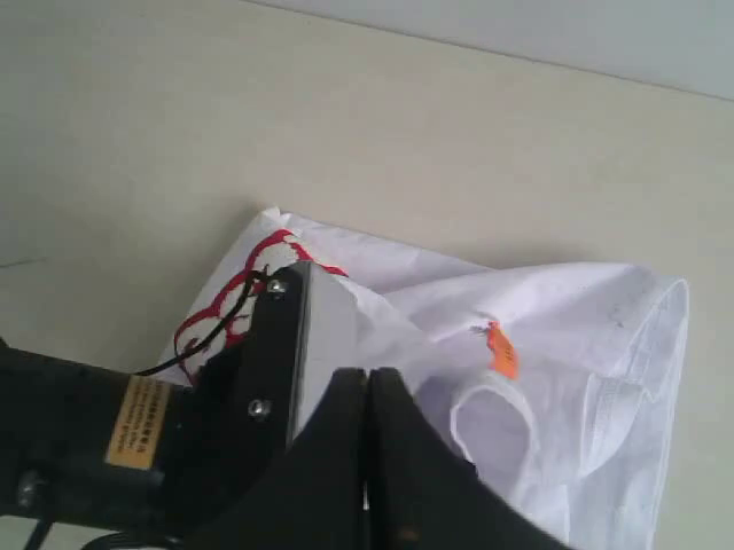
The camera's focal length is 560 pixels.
Give a pixel on the orange neck tag, and its distance along the optical axis in cm.
501,350, 37.6 centimeters
nearer the camera? the surface at 18,285 or the surface at 553,67
surface at 553,67
